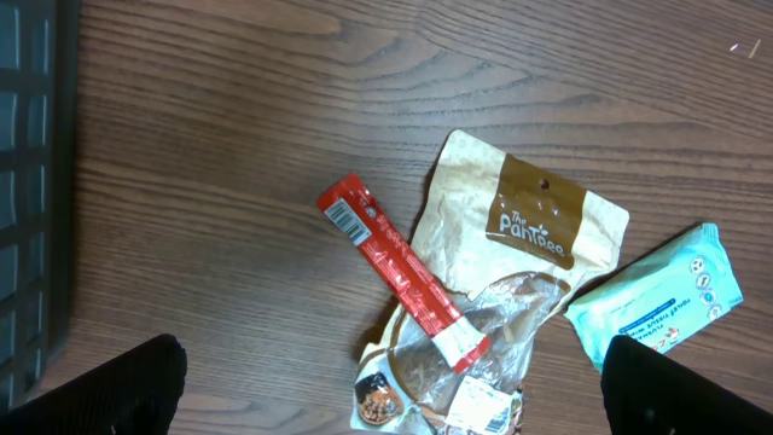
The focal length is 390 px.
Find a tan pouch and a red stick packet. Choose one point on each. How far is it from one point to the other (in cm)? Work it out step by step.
Tan pouch: pixel (519, 260), depth ≈ 26.3 cm
Red stick packet: pixel (399, 272), depth ≈ 26.8 cm
Gap across the image ≈ 8.2 cm
Depth gap = 26.8 − 26.3 = 0.5 cm
Straight-line distance = √(gap across the image² + depth gap²) = √(8.2² + 0.5²) = 8.2 cm
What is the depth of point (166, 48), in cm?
23.6
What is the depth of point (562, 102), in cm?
27.1
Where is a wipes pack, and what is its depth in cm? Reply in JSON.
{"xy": [658, 296], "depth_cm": 29.4}
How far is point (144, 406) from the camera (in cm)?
7.0
